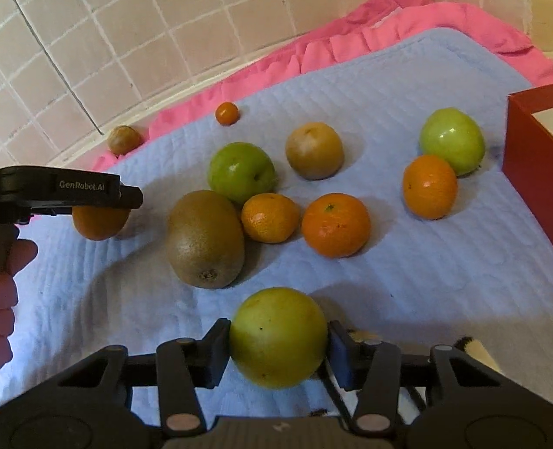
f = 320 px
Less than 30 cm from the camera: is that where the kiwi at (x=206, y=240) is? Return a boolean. true
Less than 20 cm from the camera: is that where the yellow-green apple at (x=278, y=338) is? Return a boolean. true
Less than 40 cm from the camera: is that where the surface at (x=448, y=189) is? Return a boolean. true
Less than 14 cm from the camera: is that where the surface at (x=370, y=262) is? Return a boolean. false
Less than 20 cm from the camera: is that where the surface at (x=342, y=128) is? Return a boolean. false
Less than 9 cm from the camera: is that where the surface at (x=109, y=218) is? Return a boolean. false
